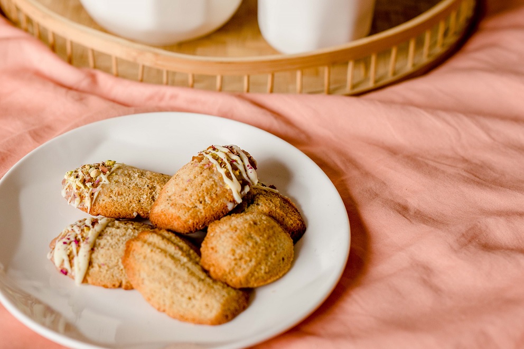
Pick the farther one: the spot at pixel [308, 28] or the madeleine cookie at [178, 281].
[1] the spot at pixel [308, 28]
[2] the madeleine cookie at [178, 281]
1
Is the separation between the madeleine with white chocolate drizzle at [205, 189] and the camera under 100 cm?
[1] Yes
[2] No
1
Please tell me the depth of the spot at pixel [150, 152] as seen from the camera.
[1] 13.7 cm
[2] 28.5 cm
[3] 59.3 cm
3
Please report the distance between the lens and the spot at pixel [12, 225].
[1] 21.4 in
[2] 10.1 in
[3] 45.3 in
1
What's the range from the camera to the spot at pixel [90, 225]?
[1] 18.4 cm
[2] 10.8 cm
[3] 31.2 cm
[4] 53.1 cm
4
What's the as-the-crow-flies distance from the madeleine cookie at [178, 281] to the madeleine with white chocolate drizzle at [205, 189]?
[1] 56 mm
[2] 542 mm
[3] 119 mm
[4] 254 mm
1
